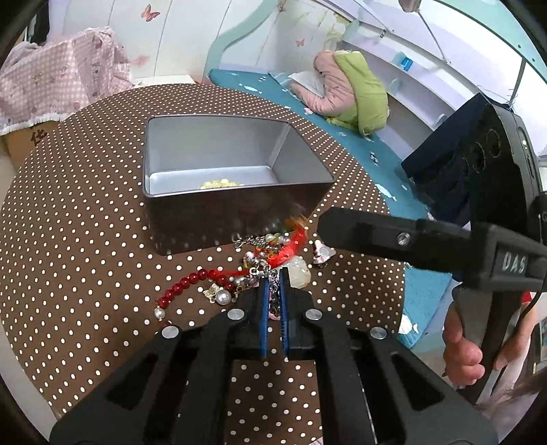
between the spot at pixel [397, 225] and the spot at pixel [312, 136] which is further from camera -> The spot at pixel [312, 136]
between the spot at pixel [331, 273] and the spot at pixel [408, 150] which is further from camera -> The spot at pixel [408, 150]
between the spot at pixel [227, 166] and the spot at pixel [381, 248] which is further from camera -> The spot at pixel [227, 166]
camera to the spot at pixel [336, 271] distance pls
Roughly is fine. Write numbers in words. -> Twenty centimetres
